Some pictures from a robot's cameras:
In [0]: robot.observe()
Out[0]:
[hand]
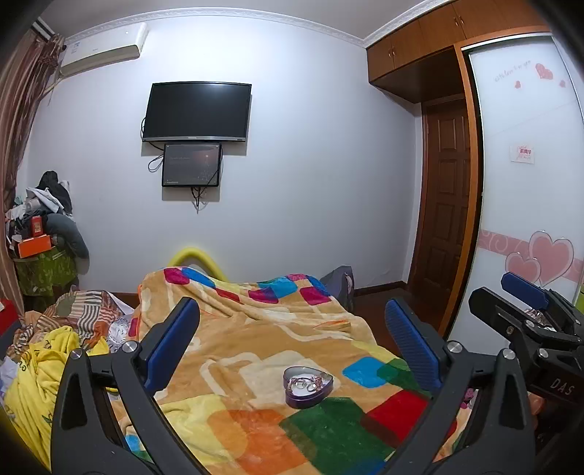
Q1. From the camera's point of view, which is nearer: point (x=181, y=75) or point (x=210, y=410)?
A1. point (x=210, y=410)

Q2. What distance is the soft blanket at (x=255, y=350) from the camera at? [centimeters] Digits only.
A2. 47.7

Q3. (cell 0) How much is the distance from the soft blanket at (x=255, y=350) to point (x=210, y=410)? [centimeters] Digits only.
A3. 21.4

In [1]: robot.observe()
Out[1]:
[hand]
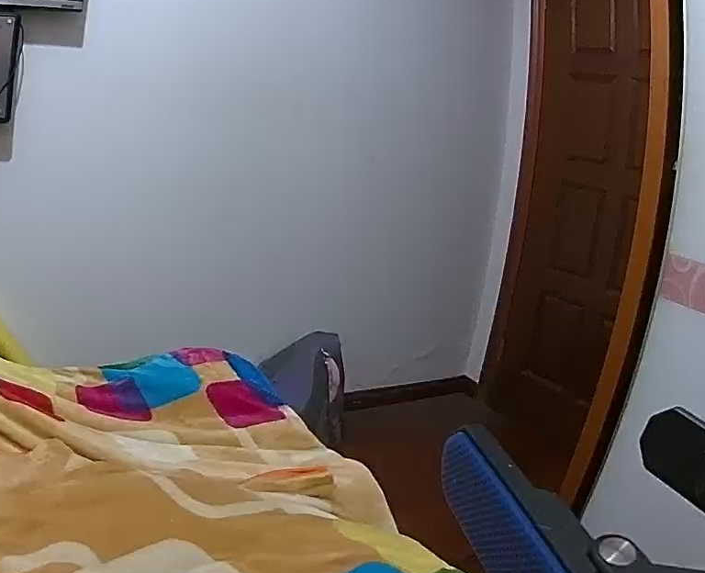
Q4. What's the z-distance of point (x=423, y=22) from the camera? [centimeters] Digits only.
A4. 191.6

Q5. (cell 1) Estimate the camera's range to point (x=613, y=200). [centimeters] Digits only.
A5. 189.3

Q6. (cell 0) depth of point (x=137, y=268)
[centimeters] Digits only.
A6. 135.9

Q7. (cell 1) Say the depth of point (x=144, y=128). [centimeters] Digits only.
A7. 146.0

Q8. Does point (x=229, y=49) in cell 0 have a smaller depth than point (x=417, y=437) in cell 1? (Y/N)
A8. Y.

